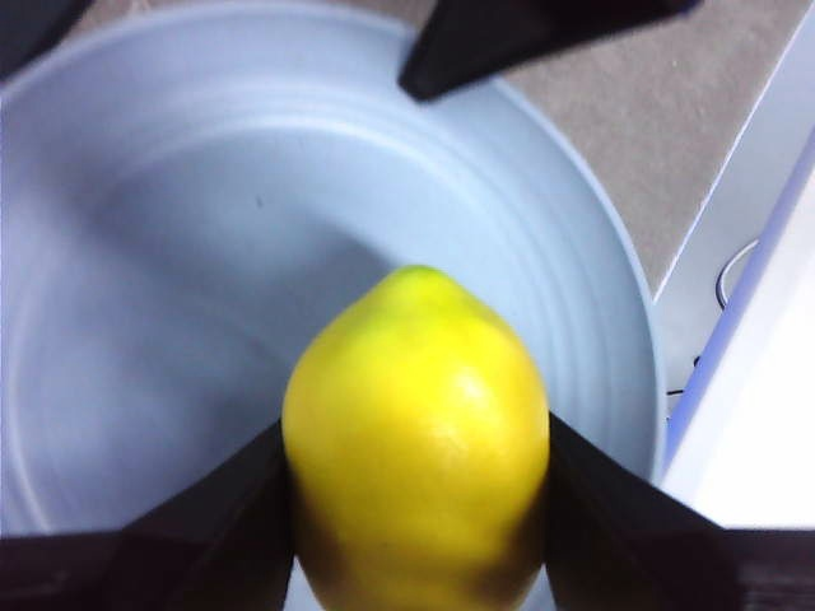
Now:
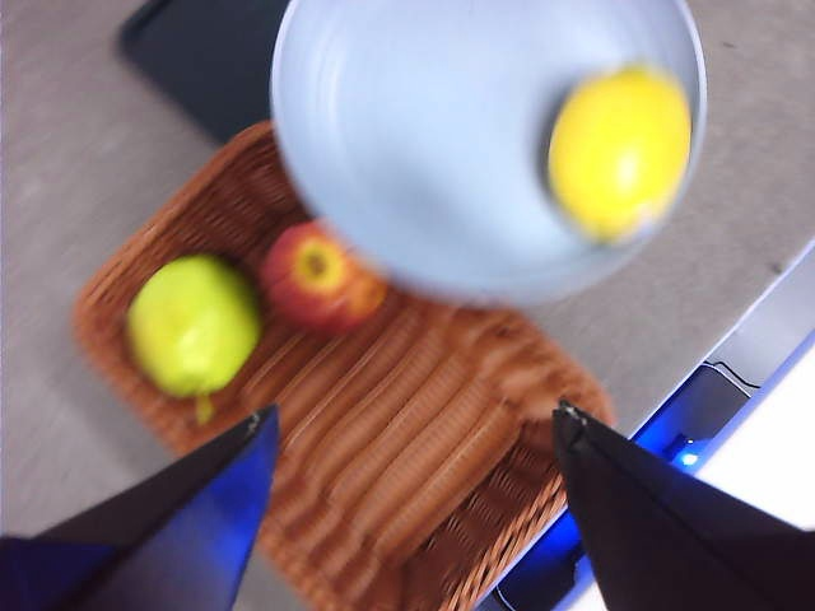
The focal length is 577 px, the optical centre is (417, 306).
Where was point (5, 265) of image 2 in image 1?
out of view
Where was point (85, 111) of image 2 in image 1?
out of view
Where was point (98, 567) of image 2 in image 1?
on the gripper
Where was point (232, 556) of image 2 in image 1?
on the gripper
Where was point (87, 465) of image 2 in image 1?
out of view
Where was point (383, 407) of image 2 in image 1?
out of view
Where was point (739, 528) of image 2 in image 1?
on the gripper
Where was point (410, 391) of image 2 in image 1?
out of view
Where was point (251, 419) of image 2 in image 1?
on the gripper
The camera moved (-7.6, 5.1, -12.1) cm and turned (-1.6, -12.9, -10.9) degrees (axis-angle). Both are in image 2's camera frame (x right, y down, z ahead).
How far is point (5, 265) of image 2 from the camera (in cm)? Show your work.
Same point in image 1: out of view, so can't triangulate
Estimated depth ≈ 44.4 cm
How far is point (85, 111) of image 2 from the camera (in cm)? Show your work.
Same point in image 1: out of view, so can't triangulate
Estimated depth ≈ 46.2 cm
